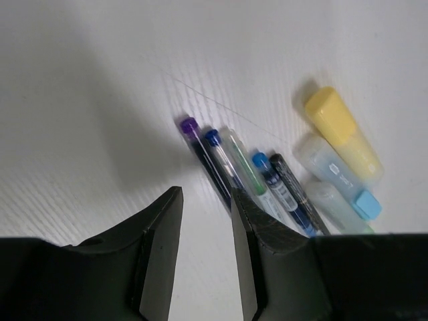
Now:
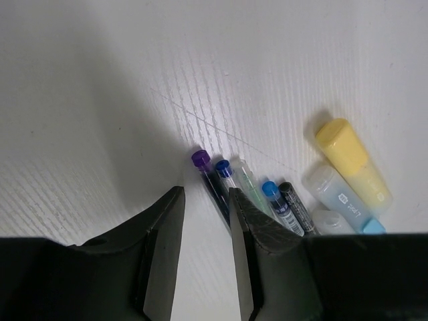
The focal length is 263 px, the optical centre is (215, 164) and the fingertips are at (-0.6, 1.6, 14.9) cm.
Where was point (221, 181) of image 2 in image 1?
[212, 150]
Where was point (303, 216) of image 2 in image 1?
[295, 187]
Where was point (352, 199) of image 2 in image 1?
[343, 170]
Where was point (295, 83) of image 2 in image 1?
[281, 54]
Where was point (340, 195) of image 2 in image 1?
[330, 165]
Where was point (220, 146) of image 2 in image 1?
[209, 115]
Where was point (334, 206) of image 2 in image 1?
[325, 177]
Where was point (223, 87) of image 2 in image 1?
[210, 56]
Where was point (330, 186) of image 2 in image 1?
[319, 156]
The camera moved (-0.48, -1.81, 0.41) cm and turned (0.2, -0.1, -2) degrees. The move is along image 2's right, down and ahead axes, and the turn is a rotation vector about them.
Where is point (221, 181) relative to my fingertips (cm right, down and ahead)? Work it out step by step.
Same point in image 1: (212, 150)
Lens distortion: small
Corrected for the turn = (212, 150) rotated by (-0.2, 0.1, 2) degrees = (213, 151)
Shift in y = 151 - 181 = -30 px
Pixels from centre = 151 - 164 = -13 px
Depth = (focal length * move down - pixels from centre * move ahead) / shift = (263 * (-1.81) - (-13) * 0.41) / (-30) = (-476.03 - (-5.33)) / (-30) = -470.7 / (-30) = 15.7 cm
Right of the camera = (x - centre x) * depth / focal length = (221 - 215) * 15.7 / 263 = 0.4 cm
Down from the camera = (y - centre y) * depth / focal length = (181 - 164) * 15.7 / 263 = 1.0 cm
Offset = (right, down, depth) - fingertips = (0.4, 1.0, 15.7) - (-0.6, 1.6, 14.9) = (1.0, -0.6, 0.8) cm
Between the fingers? maybe
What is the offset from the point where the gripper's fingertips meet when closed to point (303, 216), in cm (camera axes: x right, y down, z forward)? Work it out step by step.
Same point in image 1: (295, 187)
Lens distortion: small
Corrected for the turn = (295, 187) rotated by (-0.2, 0.1, 2) degrees = (295, 191)
Shift in y = 191 - 216 = -25 px
Pixels from centre = 191 - 164 = 27 px
Depth = (focal length * move down - pixels from centre * move ahead) / shift = (263 * (-1.81) - 27 * 0.41) / (-25) = (-476.03 - 11.07) / (-25) = -487.1 / (-25) = 19.5 cm
Right of the camera = (x - centre x) * depth / focal length = (303 - 215) * 19.5 / 263 = 6.5 cm
Down from the camera = (y - centre y) * depth / focal length = (216 - 164) * 19.5 / 263 = 3.9 cm
Offset = (right, down, depth) - fingertips = (6.5, 3.9, 19.5) - (-0.6, 1.6, 14.9) = (7.1, 2.3, 4.6) cm
Between the fingers? no
